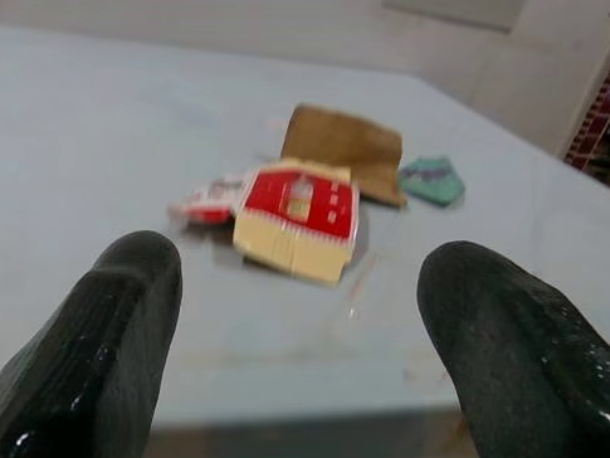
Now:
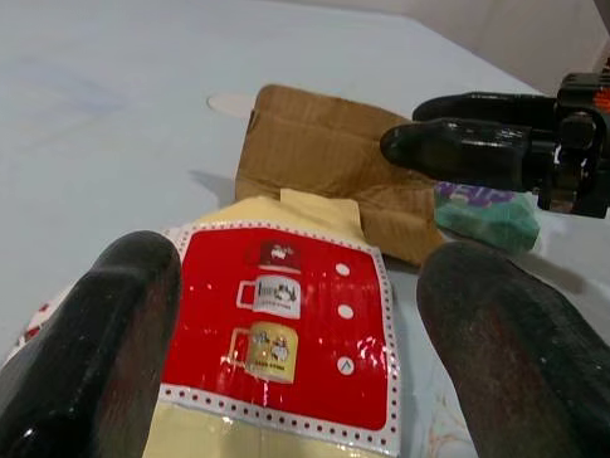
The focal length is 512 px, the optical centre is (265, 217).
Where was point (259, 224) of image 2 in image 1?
[294, 167]
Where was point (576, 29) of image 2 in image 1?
[556, 88]
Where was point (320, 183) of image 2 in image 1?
[329, 158]
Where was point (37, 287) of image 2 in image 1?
[182, 192]
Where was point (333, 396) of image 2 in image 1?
[325, 226]
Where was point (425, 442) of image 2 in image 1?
[371, 256]
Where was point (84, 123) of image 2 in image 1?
[189, 130]
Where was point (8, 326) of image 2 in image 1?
[174, 203]
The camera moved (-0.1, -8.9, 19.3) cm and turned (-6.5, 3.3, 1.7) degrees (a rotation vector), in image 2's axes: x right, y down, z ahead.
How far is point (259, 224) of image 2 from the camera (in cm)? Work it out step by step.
Match in image 1: (294, 167)
Lens distortion: small
Corrected for the turn = (294, 167) rotated by (6.5, -3.3, -1.7) degrees = (262, 107)
Parallax in y = 107 − 224 = -117 px
Pixels from centre = 107 − 217 = -110 px
Depth = (focal length × move down − pixels from centre × move ahead) / parallax = (512 × (-8.9) − (-110) × 19.3) / (-117) = (-4556.8 − (-2123)) / (-117) = -2433.8 / (-117) = 20.8 cm
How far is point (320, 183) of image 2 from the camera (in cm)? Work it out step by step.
Match in image 1: (329, 158)
Lens distortion: small
Corrected for the turn = (329, 158) rotated by (6.5, -3.3, -1.7) degrees = (298, 97)
Parallax in y = 97 − 183 = -86 px
Pixels from centre = 97 − 217 = -120 px
Depth = (focal length × move down − pixels from centre × move ahead) / parallax = (512 × (-8.9) − (-120) × 19.3) / (-86) = (-4556.8 − (-2316)) / (-86) = -2240.8 / (-86) = 26.1 cm
